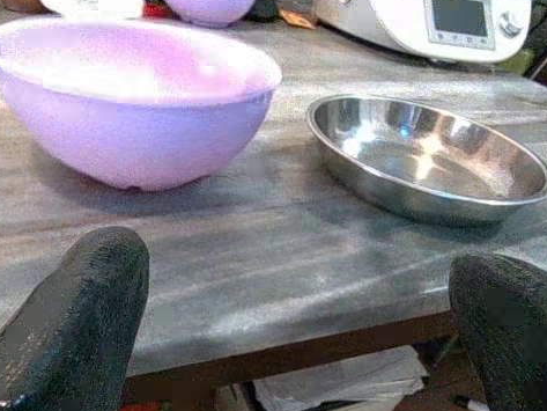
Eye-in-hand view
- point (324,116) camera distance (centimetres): 33.0
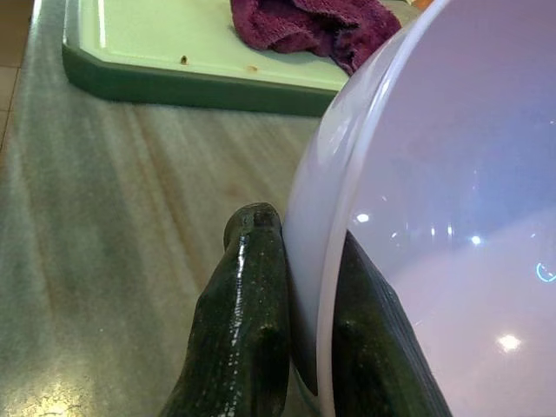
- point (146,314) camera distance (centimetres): 14.2
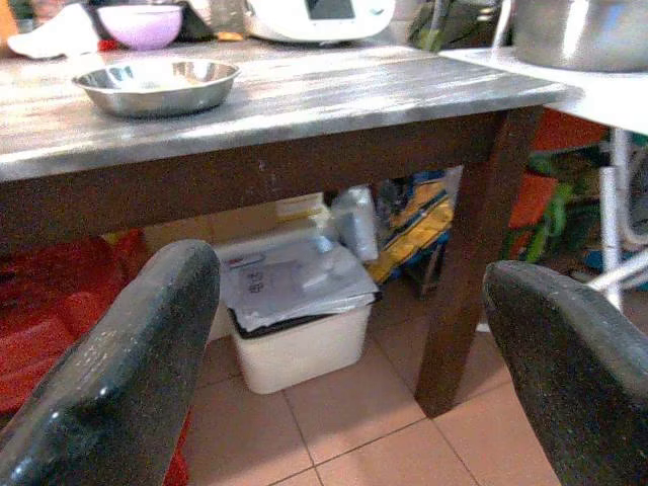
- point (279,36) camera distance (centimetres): 74.3
